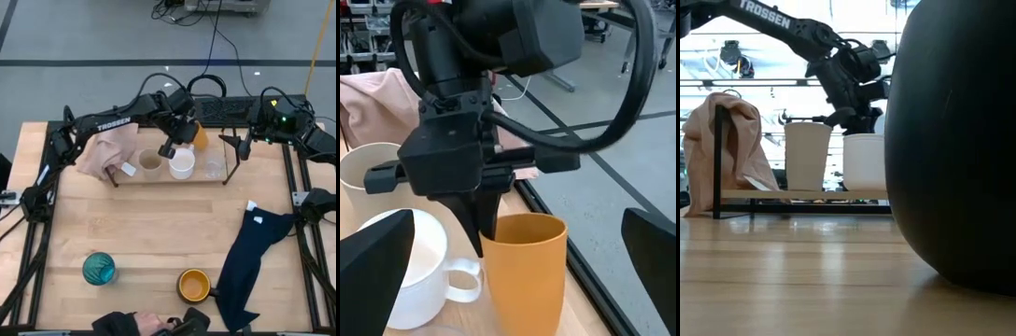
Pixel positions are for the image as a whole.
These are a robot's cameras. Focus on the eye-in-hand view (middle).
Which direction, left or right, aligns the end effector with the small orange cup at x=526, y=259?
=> right
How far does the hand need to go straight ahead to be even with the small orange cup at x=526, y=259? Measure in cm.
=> approximately 10.3 cm
